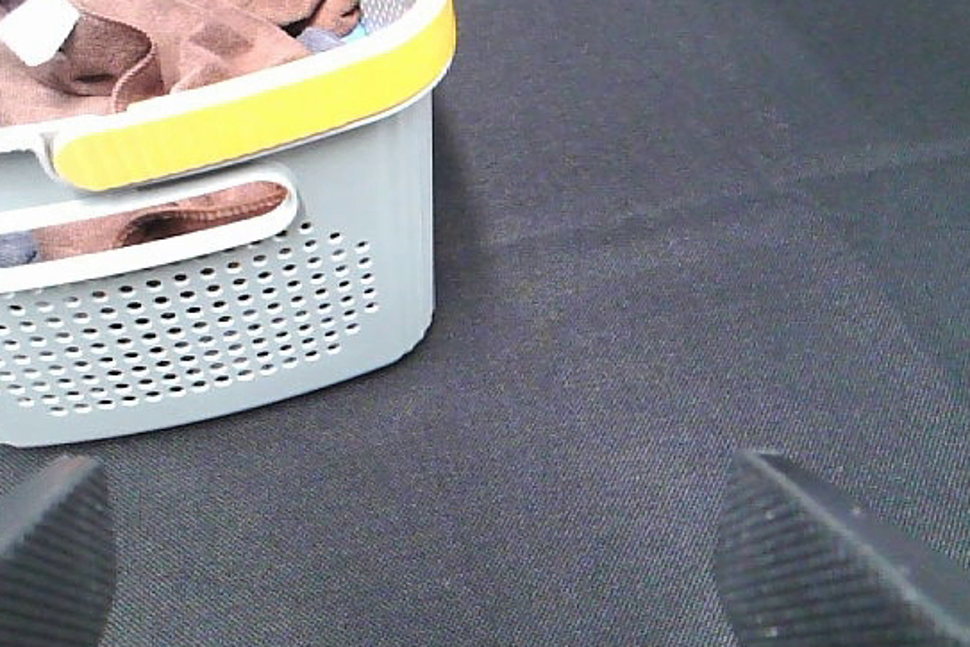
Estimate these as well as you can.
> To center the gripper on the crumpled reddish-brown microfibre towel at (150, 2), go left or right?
The answer is left.
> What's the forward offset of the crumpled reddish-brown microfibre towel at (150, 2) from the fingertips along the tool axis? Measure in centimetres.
Roughly 42.2 cm ahead of the tips.
